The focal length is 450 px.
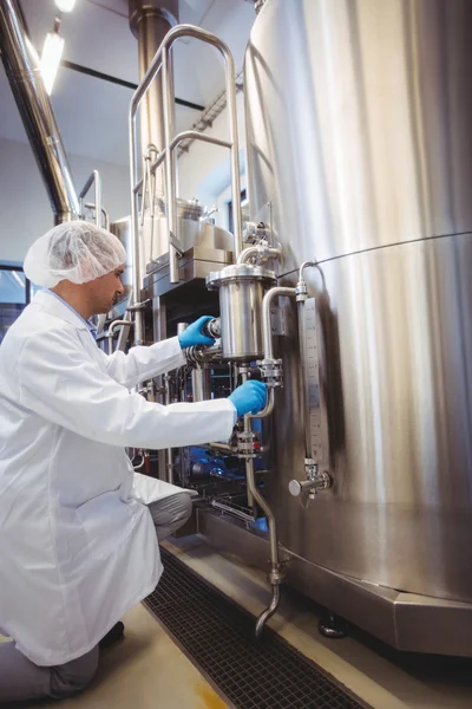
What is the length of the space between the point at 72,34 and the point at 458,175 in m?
3.55

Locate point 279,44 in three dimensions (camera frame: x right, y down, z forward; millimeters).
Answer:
(116, -837, 1225)

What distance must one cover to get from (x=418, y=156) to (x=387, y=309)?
333 mm

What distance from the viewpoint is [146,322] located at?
2.40 meters

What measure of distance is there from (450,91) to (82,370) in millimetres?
994

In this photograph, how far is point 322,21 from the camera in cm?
112

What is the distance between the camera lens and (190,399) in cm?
235

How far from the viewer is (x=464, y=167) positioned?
947 mm

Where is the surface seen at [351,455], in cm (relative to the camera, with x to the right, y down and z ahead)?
(27, 23, 106)

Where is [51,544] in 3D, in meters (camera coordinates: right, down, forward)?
(-0.41, 0.42, 1.00)

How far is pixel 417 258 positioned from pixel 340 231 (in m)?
0.19

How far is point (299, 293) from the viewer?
1.10 meters

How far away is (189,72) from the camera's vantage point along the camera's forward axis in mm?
3783

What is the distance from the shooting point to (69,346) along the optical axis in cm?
107

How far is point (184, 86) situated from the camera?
3953mm

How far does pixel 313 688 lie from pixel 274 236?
1.09m

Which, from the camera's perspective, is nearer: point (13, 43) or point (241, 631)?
point (241, 631)

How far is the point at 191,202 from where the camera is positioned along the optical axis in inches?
95.4

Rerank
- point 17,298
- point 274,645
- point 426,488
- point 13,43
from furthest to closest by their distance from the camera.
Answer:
point 17,298 → point 13,43 → point 274,645 → point 426,488

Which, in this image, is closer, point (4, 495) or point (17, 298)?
point (4, 495)

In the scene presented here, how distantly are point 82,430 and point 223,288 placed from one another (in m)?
0.50

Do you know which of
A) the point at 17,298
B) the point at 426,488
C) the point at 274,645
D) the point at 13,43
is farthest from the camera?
the point at 17,298

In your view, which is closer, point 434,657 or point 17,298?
point 434,657
